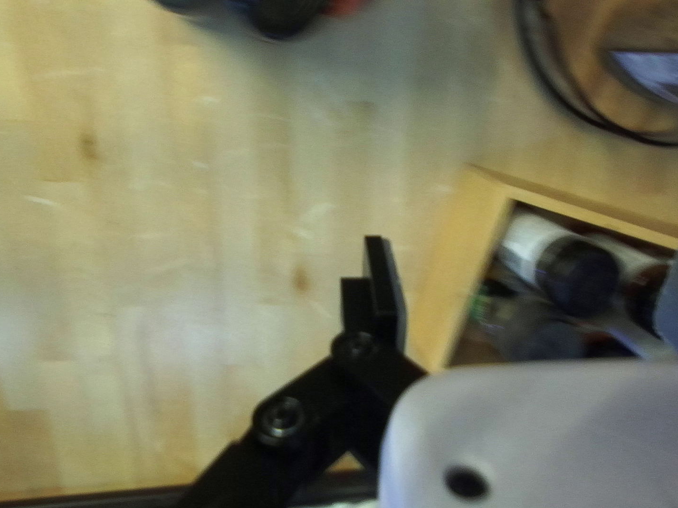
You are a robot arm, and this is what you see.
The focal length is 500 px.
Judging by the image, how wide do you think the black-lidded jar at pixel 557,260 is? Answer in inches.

about 1.6 in

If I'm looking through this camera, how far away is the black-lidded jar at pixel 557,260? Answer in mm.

about 294 mm

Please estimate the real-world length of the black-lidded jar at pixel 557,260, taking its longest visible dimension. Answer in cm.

about 7.6 cm

